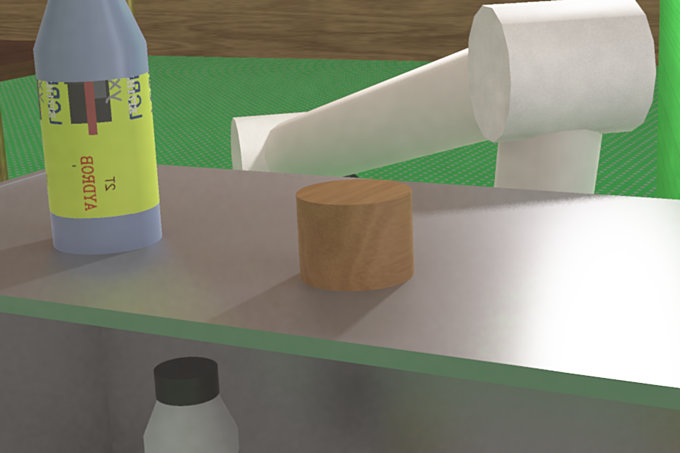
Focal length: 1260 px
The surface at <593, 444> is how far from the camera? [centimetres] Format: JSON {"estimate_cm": 59.6}
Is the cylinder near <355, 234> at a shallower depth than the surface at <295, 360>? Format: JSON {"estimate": true}
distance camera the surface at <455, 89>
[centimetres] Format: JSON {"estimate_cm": 69.5}
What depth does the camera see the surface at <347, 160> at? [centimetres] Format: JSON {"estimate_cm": 85.7}
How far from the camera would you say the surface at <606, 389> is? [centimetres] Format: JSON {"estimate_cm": 35.4}
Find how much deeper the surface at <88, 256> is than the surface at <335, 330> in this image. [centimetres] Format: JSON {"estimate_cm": 10.1}
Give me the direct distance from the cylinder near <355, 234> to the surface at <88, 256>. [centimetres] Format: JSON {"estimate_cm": 12.5}
